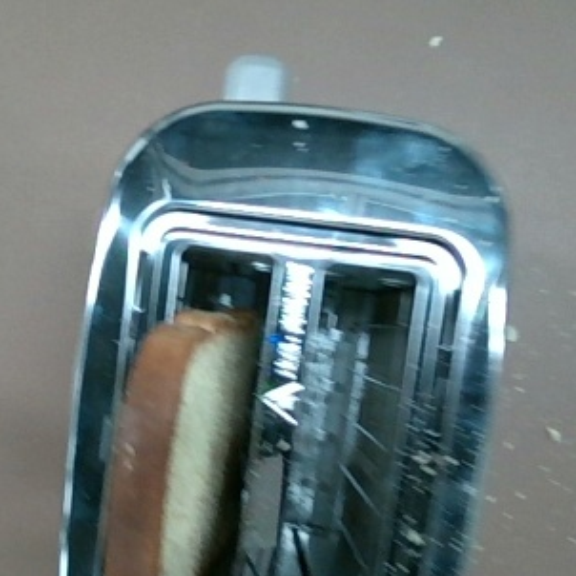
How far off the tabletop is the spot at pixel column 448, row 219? Its height is 0.182 m.
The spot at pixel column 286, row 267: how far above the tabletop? It's 0.182 m up.
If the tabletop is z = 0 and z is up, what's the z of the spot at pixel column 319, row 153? Its height is 0.183 m.
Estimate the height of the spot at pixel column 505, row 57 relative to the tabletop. It's 0.000 m up.
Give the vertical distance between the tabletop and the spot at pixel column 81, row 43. It's 0.000 m up.
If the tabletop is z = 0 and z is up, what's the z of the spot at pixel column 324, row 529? Its height is 0.160 m.
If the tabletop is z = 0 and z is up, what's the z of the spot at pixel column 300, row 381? Its height is 0.181 m.
